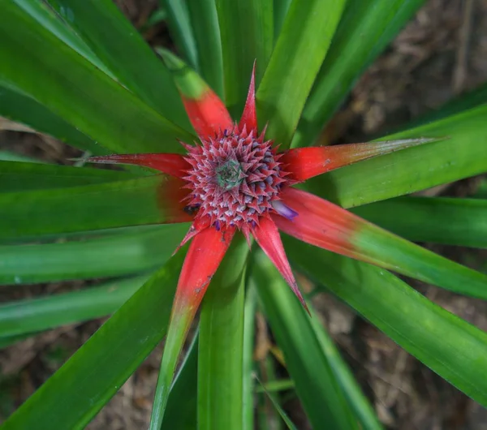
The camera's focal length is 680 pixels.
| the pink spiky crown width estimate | 6 centimeters |
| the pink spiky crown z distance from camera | 38 centimeters |
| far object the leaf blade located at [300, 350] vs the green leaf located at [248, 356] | the green leaf |
